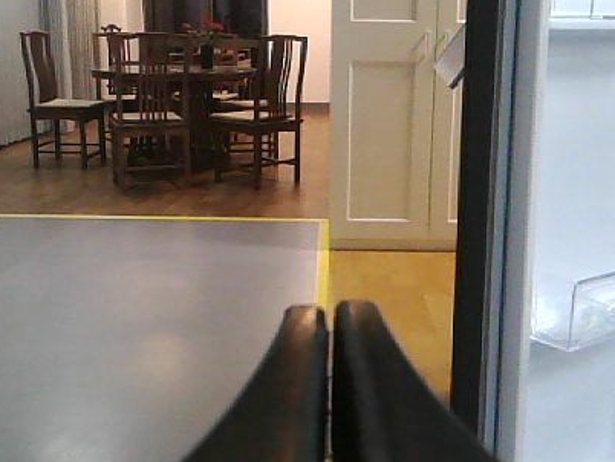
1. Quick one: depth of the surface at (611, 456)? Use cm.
about 112.0 centimeters
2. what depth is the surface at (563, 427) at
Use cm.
about 103.6 centimeters
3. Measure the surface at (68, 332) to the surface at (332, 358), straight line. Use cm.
about 279.7 centimeters
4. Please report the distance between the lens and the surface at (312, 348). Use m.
about 0.102 meters
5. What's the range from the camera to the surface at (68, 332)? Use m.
about 2.751 meters
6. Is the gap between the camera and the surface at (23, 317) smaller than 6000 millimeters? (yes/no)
yes
